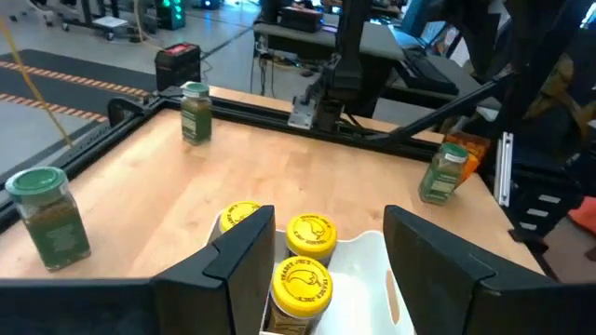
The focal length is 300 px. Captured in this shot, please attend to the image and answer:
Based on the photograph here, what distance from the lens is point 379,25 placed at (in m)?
1.220

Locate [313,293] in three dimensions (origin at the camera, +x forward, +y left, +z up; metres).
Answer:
(0.231, -0.010, -0.094)

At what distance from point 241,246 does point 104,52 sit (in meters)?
3.927

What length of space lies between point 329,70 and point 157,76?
87.58 inches

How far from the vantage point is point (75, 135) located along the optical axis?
1.903m

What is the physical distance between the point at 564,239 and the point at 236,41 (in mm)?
4118

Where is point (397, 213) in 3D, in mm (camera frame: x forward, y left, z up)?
(96, -31, -14)

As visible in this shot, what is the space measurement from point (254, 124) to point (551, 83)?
5.052 ft

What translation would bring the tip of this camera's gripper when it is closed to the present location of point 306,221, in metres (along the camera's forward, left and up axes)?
(0.182, 0.004, -0.030)

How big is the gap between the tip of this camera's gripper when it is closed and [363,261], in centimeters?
27.9

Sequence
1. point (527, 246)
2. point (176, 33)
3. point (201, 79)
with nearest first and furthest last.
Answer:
point (527, 246) → point (201, 79) → point (176, 33)

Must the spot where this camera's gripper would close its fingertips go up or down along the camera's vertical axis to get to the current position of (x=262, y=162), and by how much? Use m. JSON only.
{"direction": "up", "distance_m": 0.034}

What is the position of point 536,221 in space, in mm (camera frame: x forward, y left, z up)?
(709, -561, -120)

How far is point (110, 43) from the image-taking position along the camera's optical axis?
11.159 feet

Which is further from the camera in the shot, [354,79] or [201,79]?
[201,79]

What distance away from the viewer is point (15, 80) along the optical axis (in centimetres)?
236.4

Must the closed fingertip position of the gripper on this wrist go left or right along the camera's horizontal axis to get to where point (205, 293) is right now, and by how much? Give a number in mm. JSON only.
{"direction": "left", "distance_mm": 26}

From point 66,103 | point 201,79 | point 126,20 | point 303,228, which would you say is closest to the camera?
point 303,228

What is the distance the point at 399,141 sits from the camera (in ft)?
2.173

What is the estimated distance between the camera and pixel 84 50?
10.233 feet

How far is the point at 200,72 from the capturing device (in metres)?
2.816

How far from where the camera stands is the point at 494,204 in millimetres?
583

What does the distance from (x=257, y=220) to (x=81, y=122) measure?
96.95 inches

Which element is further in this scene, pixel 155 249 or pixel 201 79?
pixel 201 79

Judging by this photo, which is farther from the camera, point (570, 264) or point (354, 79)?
point (570, 264)

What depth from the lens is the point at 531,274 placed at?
0.060 metres

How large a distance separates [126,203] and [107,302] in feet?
1.466
